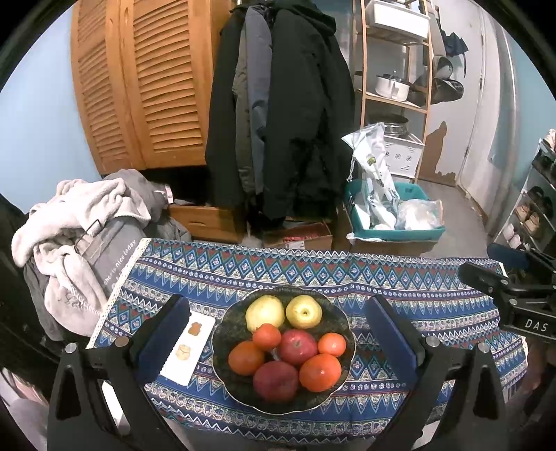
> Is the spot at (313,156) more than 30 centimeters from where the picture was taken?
yes
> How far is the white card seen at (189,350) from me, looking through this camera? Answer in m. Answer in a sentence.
The white card seen at (189,350) lies at roughly 0.338 meters from the camera.
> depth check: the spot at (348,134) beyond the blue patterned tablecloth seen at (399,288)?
yes
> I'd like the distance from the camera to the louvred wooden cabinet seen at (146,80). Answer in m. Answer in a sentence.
The louvred wooden cabinet seen at (146,80) is at a depth of 0.501 meters.
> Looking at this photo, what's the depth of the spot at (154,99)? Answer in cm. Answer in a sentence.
The z-distance from the camera to the spot at (154,99) is 56.0 centimeters.
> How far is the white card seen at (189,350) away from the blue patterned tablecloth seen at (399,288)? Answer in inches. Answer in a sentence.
The vector from the white card seen at (189,350) to the blue patterned tablecloth seen at (399,288) has a length of 18.4 inches.
